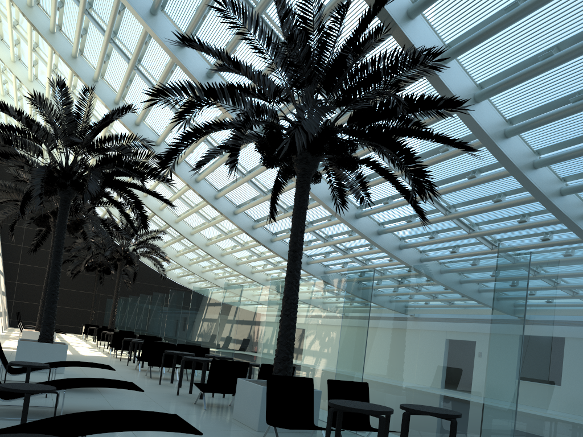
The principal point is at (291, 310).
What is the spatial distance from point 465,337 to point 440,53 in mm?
3656

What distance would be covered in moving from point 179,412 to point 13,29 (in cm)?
1882

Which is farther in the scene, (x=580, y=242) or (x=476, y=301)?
(x=580, y=242)

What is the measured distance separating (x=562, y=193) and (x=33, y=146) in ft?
39.0

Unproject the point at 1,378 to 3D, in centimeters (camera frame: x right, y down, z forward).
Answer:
(-544, 127, 933)

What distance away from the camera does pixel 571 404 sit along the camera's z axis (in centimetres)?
487

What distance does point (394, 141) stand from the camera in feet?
24.3

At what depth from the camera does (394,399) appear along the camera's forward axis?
283 inches

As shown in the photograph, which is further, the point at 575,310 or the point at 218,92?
the point at 218,92

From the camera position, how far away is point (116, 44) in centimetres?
1495

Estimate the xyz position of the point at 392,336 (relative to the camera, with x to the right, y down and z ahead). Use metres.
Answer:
(1.51, 0.38, 7.41)

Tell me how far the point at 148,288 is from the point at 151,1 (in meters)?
26.1

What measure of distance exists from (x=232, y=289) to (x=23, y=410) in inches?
317

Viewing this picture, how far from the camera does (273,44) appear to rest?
7060mm

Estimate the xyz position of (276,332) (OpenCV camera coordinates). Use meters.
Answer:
(-0.30, 0.44, 10.37)

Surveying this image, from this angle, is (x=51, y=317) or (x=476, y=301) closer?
(x=476, y=301)

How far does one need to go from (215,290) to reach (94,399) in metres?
7.18

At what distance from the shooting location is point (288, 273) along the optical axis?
7942 millimetres

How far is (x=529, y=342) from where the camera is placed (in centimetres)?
537

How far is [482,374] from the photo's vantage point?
5867 mm

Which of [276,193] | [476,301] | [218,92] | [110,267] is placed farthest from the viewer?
[110,267]

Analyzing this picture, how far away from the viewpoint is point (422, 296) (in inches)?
273

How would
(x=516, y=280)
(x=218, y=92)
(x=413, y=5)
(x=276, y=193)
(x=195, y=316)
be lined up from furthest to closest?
(x=195, y=316) > (x=276, y=193) > (x=413, y=5) > (x=218, y=92) > (x=516, y=280)
